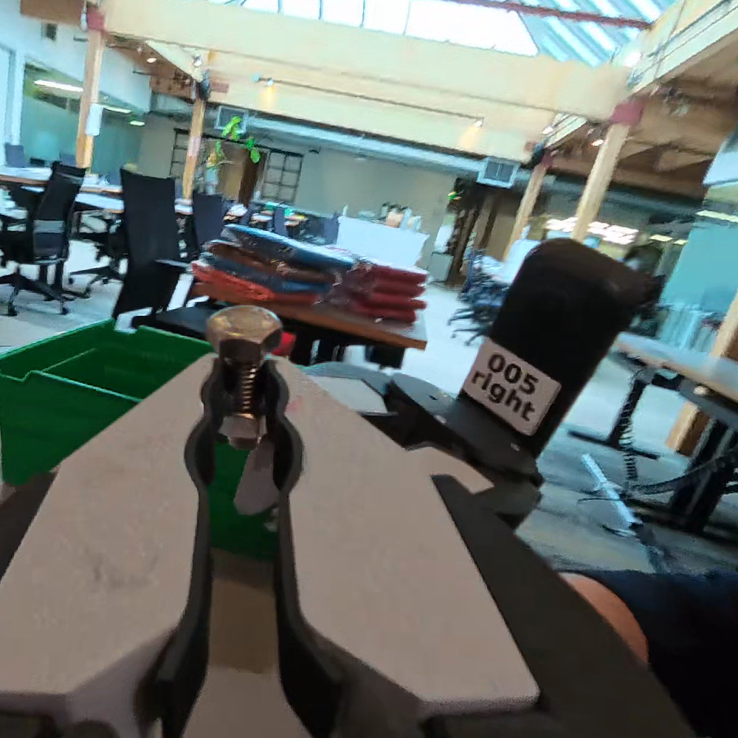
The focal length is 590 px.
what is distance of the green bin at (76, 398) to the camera 0.384 m.
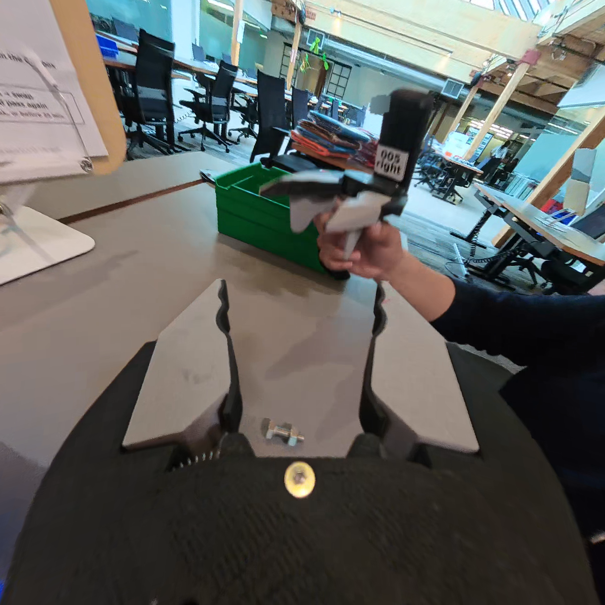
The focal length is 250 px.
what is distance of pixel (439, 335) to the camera 0.093 m.
